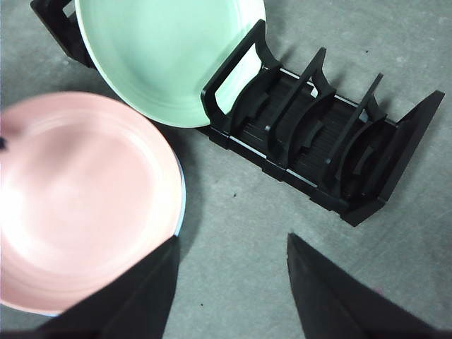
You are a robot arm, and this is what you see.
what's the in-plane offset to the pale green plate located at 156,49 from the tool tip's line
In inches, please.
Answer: To face the pale green plate located at 156,49 head-on, the hand should translate 2.9 inches to the left and 2.7 inches up.
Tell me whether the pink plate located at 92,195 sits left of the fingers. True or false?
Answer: true
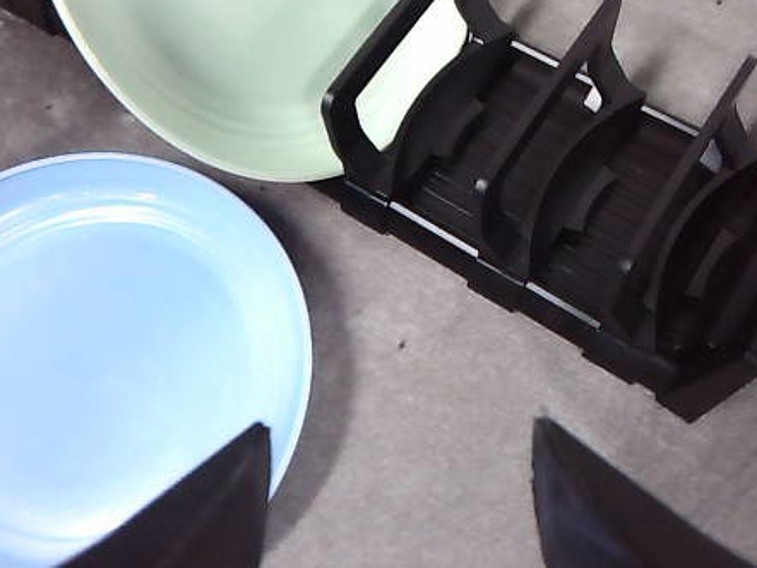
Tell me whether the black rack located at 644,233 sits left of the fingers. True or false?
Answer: false
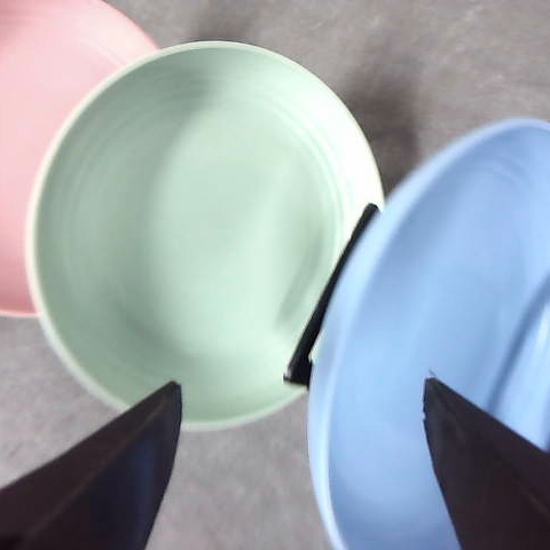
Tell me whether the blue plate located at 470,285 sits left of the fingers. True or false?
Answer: false
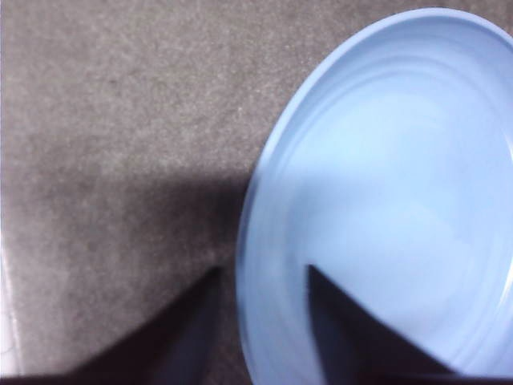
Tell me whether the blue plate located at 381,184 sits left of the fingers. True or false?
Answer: false
